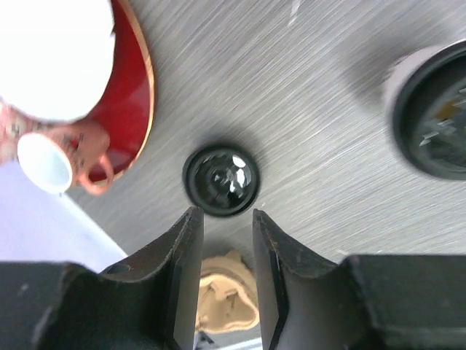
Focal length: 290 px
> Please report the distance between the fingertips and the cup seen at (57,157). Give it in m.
0.263m
